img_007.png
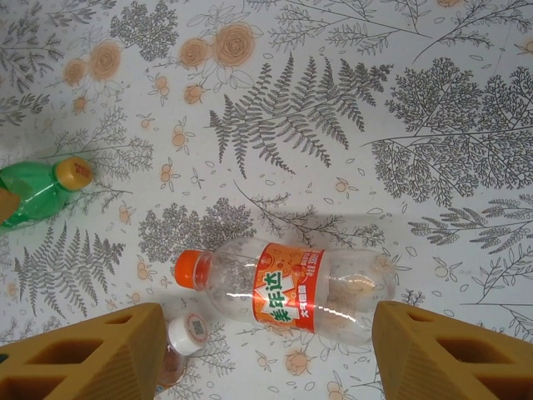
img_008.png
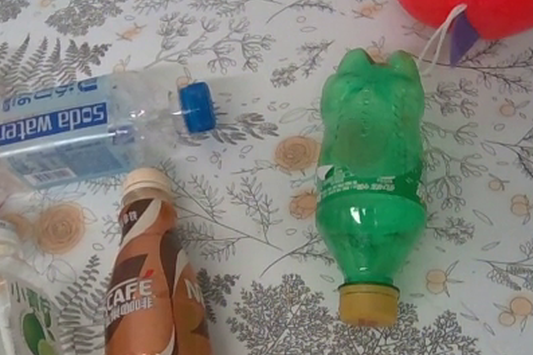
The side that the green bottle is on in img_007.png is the left.
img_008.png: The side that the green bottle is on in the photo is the right.
